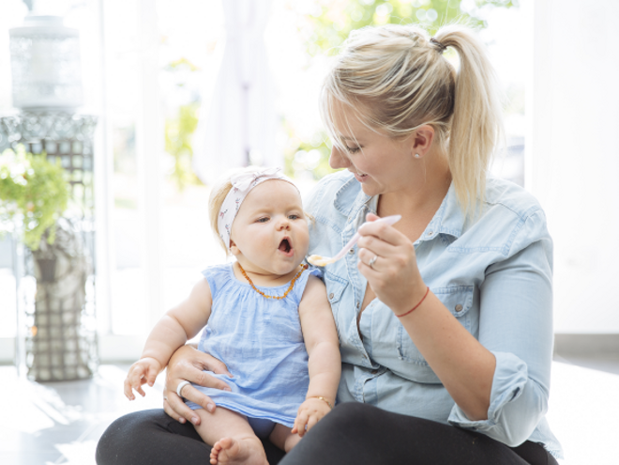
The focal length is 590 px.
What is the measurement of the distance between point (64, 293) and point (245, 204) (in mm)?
1981

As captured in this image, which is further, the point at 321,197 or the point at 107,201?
the point at 107,201

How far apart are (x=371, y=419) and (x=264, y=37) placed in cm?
276

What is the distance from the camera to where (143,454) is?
3.79 ft

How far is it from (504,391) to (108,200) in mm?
2985

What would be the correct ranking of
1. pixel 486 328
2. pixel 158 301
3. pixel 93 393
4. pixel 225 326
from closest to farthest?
1. pixel 486 328
2. pixel 225 326
3. pixel 93 393
4. pixel 158 301

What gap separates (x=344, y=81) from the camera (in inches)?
50.2

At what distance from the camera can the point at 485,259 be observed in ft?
3.79

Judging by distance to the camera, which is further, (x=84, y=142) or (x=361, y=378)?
(x=84, y=142)

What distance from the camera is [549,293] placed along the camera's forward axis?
1.12 metres

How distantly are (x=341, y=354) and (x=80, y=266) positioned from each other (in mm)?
2137

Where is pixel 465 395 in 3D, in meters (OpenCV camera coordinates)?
(0.27, 0.28, 1.02)

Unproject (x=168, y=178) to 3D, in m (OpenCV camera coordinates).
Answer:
(-1.80, -0.68, 7.59)

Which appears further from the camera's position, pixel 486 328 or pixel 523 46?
pixel 523 46

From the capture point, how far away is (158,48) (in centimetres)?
344

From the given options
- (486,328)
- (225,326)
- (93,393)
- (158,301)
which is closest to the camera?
(486,328)

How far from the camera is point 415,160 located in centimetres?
135

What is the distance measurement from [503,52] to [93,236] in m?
2.76

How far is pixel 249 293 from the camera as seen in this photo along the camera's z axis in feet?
4.74

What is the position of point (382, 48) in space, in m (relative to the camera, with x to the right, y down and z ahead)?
(0.16, -0.39, 1.28)

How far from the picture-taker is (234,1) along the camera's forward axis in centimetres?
331

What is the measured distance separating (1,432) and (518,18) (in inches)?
145

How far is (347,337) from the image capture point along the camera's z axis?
130cm
